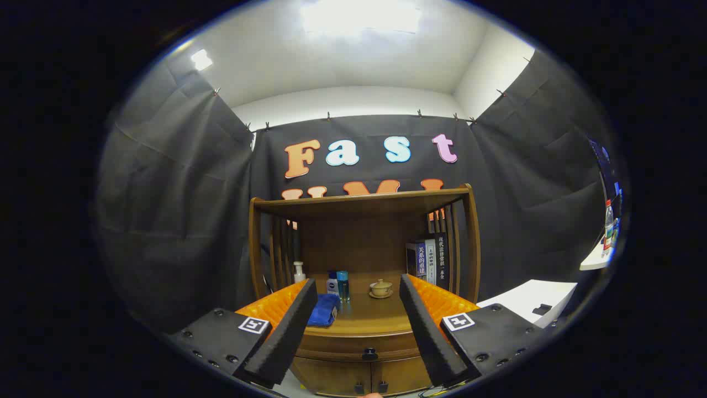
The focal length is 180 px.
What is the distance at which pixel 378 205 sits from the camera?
574 millimetres

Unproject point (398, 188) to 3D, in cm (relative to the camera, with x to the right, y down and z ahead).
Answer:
(31.1, -15.4, 136.5)

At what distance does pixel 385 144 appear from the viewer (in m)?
1.477

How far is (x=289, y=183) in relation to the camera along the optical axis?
1.419m

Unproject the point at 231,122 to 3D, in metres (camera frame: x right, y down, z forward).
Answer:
(-0.949, -0.717, 0.970)

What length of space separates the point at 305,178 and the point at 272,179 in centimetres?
31.2

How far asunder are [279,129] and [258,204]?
1.481 metres

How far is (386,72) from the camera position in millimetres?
1994

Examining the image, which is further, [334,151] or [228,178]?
[334,151]

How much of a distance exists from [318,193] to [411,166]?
0.790 metres

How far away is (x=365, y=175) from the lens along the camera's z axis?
4.612 ft

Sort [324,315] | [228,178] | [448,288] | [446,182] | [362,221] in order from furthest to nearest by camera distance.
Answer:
[446,182]
[228,178]
[362,221]
[448,288]
[324,315]

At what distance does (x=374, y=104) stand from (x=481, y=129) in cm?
146.2

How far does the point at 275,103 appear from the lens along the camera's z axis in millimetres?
2164

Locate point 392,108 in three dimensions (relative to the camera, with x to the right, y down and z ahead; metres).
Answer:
(0.479, -1.543, 2.112)

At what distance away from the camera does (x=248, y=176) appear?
1336mm

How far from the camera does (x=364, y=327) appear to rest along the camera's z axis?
40.7 cm

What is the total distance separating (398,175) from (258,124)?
214.9 cm

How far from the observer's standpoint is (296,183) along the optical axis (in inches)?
55.69

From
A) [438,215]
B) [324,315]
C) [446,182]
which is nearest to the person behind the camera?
[324,315]

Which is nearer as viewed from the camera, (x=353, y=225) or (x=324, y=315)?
(x=324, y=315)

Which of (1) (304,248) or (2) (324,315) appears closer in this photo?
(2) (324,315)

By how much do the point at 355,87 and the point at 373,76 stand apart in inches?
14.13
